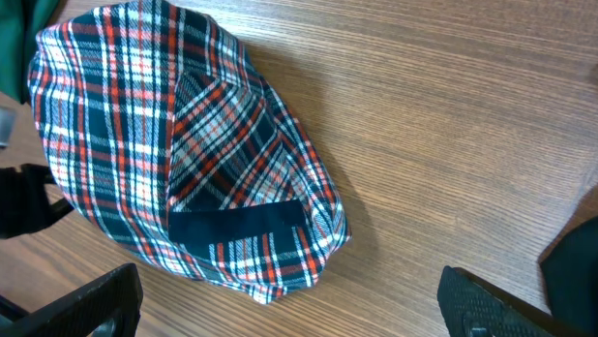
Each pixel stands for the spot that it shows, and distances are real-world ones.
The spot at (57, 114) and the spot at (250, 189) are 0.157 m apart.
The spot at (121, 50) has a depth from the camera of 0.215 m.
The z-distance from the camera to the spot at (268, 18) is 0.319 m.
